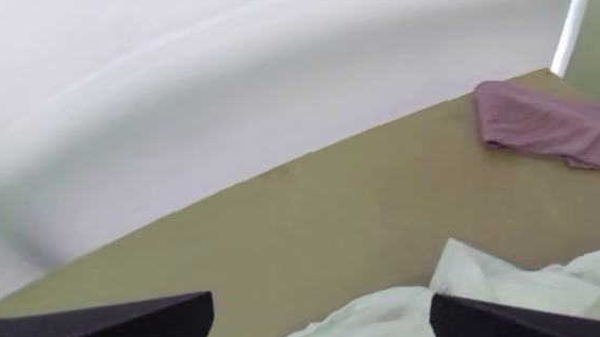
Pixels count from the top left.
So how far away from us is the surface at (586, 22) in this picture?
roughly 701 mm
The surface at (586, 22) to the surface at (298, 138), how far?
roughly 844 mm
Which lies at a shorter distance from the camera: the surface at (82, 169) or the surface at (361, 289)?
the surface at (361, 289)
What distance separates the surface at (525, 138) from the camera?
roughly 490 mm
